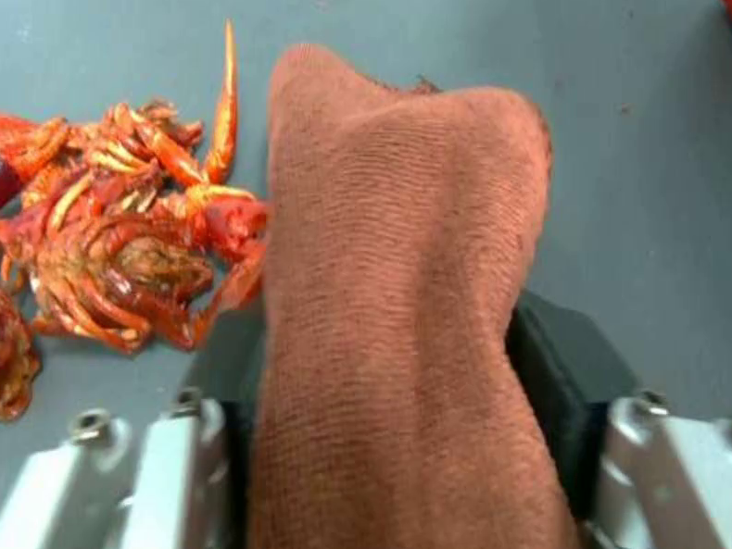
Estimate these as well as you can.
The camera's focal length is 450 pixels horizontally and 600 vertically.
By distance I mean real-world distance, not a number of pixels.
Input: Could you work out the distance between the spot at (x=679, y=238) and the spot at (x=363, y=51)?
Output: approximately 164 millimetres
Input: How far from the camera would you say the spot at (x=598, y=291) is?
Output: approximately 156 millimetres
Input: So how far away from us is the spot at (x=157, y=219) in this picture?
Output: approximately 159 millimetres
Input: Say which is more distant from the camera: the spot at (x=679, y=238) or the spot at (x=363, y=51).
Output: the spot at (x=363, y=51)
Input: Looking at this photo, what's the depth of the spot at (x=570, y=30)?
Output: approximately 247 millimetres
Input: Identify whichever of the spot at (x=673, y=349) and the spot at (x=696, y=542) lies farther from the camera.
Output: the spot at (x=673, y=349)
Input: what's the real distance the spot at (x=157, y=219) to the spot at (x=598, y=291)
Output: approximately 155 millimetres
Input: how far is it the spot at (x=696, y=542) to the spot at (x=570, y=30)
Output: approximately 232 millimetres
